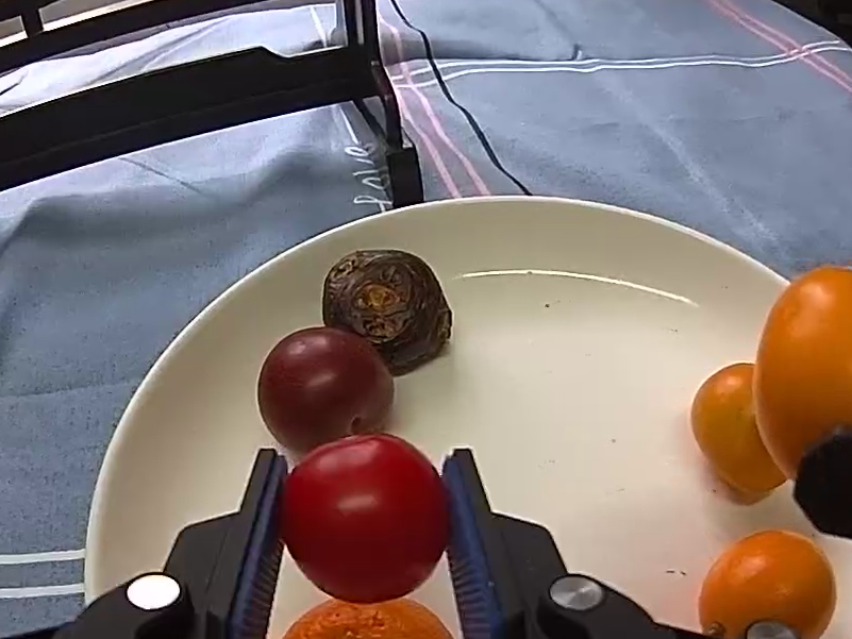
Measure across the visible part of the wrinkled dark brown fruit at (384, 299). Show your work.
Actual size ≈ 4.8 cm
Edge pixels: (335, 264), (446, 344)
Size in the image = sqrt((446 - 335)^2 + (344 - 264)^2) = 137 px
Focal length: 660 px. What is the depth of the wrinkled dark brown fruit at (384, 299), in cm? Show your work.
Distance = focal length * actual size / size in the image = 660 * 4.8 / 137 = 23.1 cm
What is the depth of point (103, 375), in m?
0.255
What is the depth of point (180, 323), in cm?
27.3
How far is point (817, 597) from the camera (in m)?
0.122
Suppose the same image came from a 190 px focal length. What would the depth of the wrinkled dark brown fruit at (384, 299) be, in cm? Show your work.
Distance = focal length * actual size / size in the image = 190 * 4.8 / 137 = 6.7 cm
